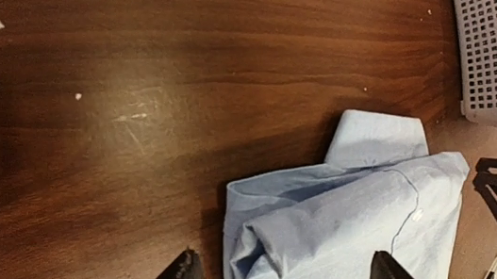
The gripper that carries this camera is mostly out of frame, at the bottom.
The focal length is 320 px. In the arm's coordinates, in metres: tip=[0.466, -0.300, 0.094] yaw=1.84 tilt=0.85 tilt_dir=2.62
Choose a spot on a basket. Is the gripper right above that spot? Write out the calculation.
Basket: at (495, 101)
Going straight down, the gripper lands at: (188, 218)
Gap right in the picture ≈ 0.363 m
Gap up in the picture ≈ 0.091 m
Picture right, in the arm's axes = (cos(yaw), sin(yaw)) = (cos(1.84), sin(1.84)) = (-0.266, 0.964)
Picture up, in the arm's axes = (-sin(yaw), cos(yaw)) = (-0.964, -0.266)
Move = gap right * picture right + gap up * picture up = 0.363 * (-0.266, 0.964) + 0.091 * (-0.964, -0.266) = (-0.184, 0.326) m
Target = tip + move = (0.466, -0.300) + (-0.184, 0.326) = (0.282, 0.026) m
Distance to move = sqrt((-0.184)^2 + 0.326^2) = 0.374 m
Lined up (within 0.02 m)? 0.374 >= 0.02, so no
